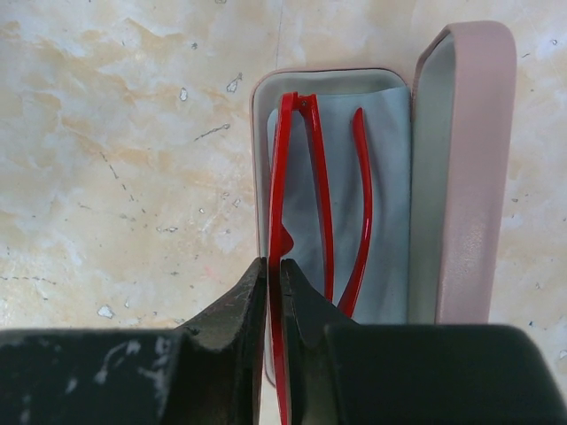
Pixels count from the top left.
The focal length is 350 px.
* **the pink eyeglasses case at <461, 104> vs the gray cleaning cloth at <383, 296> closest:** The pink eyeglasses case.
